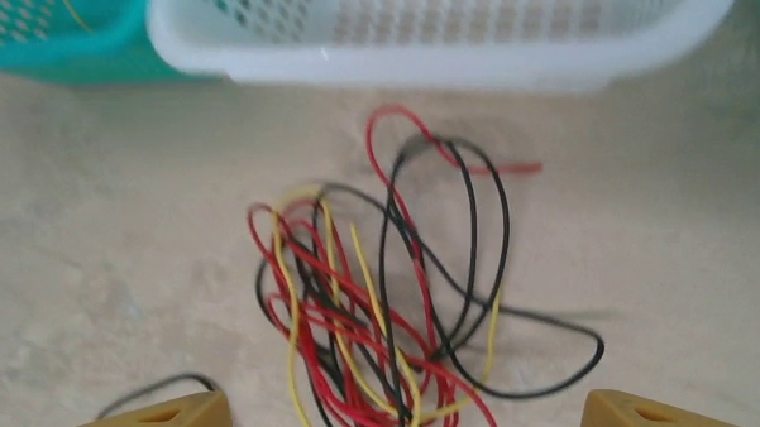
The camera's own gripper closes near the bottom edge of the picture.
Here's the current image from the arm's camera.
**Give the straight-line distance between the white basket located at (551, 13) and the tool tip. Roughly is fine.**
The Euclidean distance from the gripper fingertips to the white basket located at (551, 13) is 0.26 m.

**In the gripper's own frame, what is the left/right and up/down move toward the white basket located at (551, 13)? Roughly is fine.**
Aligning the claw with the white basket located at (551, 13) in the end effector's frame takes 0.08 m right and 0.06 m up.

